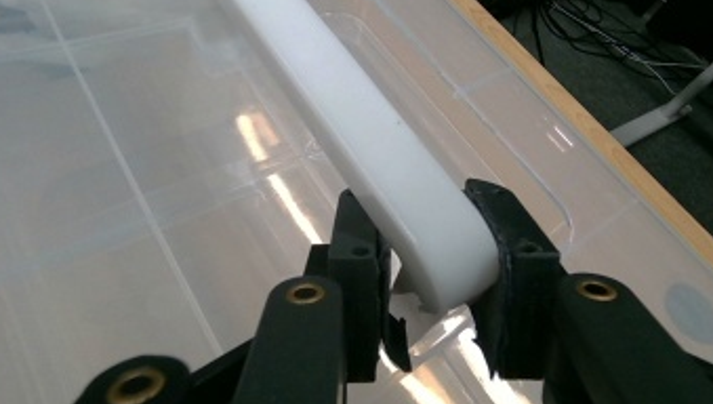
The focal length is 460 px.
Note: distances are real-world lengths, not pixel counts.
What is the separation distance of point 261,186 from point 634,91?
5.450ft

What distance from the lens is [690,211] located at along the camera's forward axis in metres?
1.321

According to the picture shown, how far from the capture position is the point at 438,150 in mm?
372

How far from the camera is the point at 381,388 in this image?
27.1cm

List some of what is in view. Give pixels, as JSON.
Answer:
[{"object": "white handle", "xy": [339, 91]}]

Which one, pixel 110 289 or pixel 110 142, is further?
pixel 110 142

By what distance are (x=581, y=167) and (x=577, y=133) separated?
0.041 metres

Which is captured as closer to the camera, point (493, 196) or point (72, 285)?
point (493, 196)

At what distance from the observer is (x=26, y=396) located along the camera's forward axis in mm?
239

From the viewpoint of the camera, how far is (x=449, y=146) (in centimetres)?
37.7

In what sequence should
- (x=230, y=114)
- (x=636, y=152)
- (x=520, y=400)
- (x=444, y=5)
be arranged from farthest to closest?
(x=636, y=152) → (x=444, y=5) → (x=230, y=114) → (x=520, y=400)

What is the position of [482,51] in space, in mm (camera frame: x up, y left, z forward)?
(153, -128, 451)

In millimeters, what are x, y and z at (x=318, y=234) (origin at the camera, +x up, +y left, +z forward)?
(-22, 25, 312)

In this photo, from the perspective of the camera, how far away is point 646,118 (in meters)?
1.441

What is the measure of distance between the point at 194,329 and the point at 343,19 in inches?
12.10

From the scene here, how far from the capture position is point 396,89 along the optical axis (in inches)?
15.70

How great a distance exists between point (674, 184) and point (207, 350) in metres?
1.546

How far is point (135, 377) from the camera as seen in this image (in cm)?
5.9
